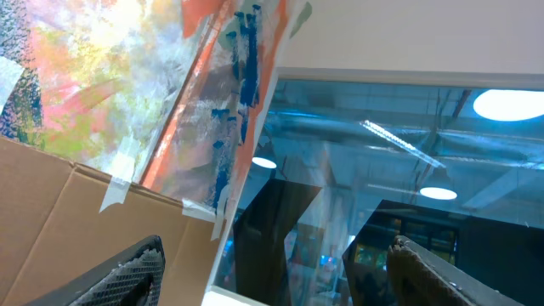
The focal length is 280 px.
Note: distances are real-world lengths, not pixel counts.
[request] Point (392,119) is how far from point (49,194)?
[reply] 1006 mm
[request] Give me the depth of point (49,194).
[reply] 455 mm
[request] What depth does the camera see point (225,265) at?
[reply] 991 mm
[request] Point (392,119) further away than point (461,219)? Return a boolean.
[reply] true
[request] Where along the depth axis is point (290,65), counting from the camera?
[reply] 1209 mm
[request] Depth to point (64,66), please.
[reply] 461 mm
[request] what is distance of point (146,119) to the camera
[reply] 627 mm
